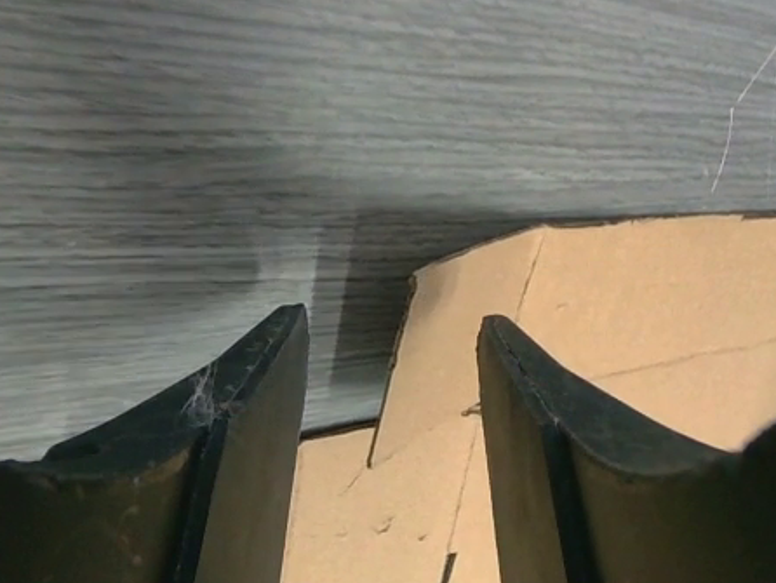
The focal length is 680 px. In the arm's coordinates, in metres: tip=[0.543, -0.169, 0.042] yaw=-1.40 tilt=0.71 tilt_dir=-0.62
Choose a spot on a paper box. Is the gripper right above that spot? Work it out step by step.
Paper box: at (726, 324)
Going straight down, the gripper lands at: (337, 274)
Error right in the picture ≈ 0.169 m
Error up in the picture ≈ -0.063 m
Picture right, in the arm's axes = (cos(yaw), sin(yaw)) = (cos(-1.40), sin(-1.40)) = (0.170, -0.985)
Picture up, in the arm's axes = (-sin(yaw), cos(yaw)) = (0.985, 0.170)
Move = error right * picture right + error up * picture up = 0.169 * (0.170, -0.985) + (-0.063) * (0.985, 0.170) = (-0.033, -0.177) m
Goal = tip + move = (0.543, -0.169) + (-0.033, -0.177) = (0.510, -0.346) m
Length of the move = sqrt((-0.033)^2 + (-0.177)^2) = 0.180 m
Lined up (within 0.02 m)? 0.180 >= 0.02, so no
